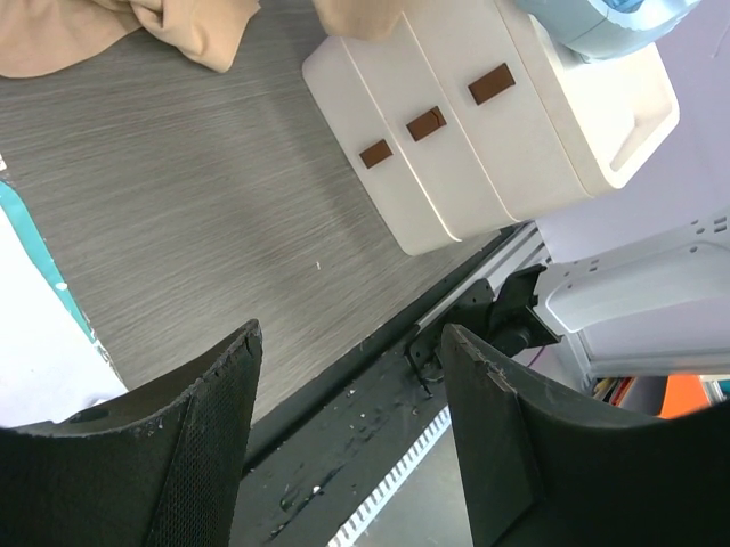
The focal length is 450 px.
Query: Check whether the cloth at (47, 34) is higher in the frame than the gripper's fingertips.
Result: yes
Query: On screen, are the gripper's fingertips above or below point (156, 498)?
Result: above
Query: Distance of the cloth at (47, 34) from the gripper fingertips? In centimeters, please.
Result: 37.3
